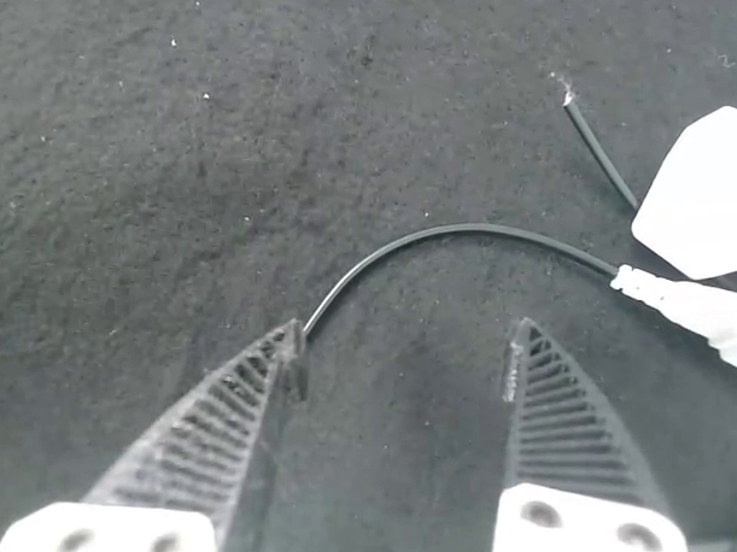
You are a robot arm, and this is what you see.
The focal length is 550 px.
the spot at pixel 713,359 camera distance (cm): 17.8
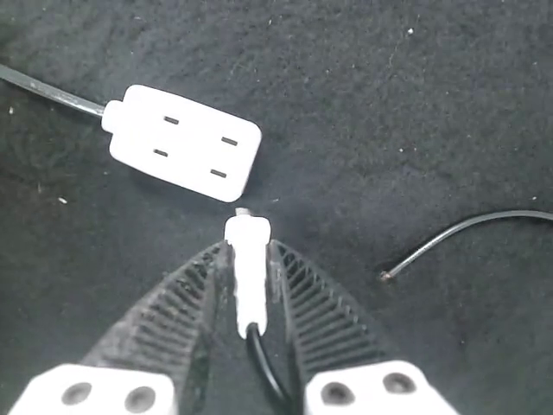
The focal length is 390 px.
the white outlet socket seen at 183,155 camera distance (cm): 13.9
